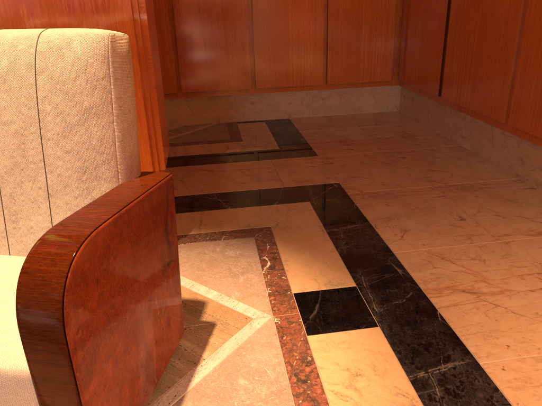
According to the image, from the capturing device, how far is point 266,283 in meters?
1.81

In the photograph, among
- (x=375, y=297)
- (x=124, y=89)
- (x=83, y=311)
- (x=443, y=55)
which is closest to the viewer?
(x=83, y=311)

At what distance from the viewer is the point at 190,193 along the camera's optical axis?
2.67m

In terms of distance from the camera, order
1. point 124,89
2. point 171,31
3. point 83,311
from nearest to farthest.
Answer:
point 83,311
point 124,89
point 171,31

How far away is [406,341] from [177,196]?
5.07 ft

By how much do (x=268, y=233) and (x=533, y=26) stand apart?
1.75 m

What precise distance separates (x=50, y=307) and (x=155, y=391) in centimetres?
59

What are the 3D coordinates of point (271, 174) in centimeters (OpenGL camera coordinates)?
(0, 6, -291)

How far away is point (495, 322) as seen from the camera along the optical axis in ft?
5.09

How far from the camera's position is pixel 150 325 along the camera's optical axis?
4.02 feet

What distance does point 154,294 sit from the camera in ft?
4.10

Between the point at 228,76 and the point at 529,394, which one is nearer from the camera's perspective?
the point at 529,394

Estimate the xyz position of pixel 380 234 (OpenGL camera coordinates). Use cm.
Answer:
(50, -23, -214)

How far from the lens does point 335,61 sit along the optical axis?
404 cm

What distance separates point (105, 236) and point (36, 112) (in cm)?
44

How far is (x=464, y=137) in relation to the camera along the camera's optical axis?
3.27m

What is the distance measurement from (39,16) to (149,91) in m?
0.44

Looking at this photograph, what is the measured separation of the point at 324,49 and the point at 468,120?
4.60 ft

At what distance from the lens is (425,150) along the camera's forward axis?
10.6 ft

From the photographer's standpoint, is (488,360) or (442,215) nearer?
(488,360)

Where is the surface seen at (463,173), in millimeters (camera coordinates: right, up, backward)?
(1163, 67, -2828)

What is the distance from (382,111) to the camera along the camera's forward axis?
4328 mm

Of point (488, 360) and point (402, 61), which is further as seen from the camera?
point (402, 61)
